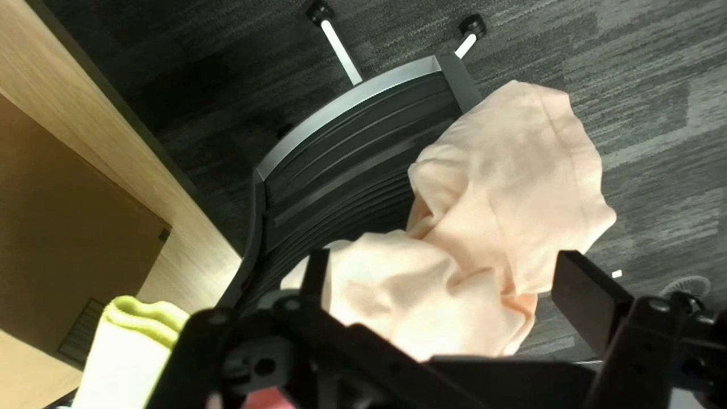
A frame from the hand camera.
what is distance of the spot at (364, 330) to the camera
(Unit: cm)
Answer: About 9.6 cm
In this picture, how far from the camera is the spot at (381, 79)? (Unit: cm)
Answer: About 81.9 cm
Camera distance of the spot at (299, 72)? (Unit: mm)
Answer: About 1295 mm
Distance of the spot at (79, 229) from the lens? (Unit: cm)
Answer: About 52.4 cm
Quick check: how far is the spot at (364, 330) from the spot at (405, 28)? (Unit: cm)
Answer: About 127.7 cm
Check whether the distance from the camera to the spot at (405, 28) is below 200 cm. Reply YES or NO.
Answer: YES
